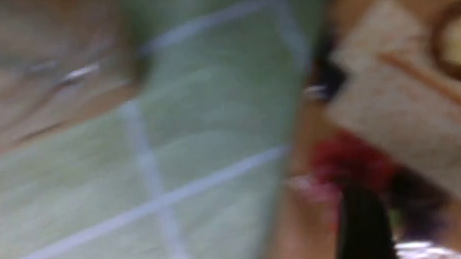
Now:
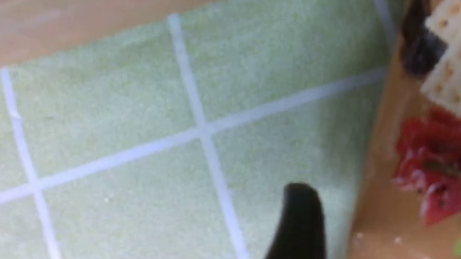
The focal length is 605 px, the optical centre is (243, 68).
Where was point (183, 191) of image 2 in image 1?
out of view
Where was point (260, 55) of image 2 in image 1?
[61, 199]
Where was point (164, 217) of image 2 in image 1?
out of view
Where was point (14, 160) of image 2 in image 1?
out of view
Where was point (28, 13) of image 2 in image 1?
out of view
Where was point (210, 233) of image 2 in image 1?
out of view
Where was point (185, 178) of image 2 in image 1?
out of view
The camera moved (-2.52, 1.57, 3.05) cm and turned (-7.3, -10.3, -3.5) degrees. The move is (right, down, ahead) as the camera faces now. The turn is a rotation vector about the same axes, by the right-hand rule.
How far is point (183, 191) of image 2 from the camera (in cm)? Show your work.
Match in image 1: out of view, so can't triangulate
Depth ≈ 15.0 cm
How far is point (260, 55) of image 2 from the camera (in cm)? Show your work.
Match in image 1: (61, 199)
Lens distortion: small
Without the rotation = (61, 199) rotated by (7.3, 10.3, 3.5) degrees = (172, 109)
Shift in x = 172 - 260 = -88 px
Pixels from centre = 172 - 243 = -71 px
Depth = (focal length * move right - pixels from centre * move ahead) / shift = (605 * (-2.52) - (-71) * 3.05) / (-88) = (-1524.6 - (-216.55)) / (-88) = -1308.05 / (-88) = 14.9 cm
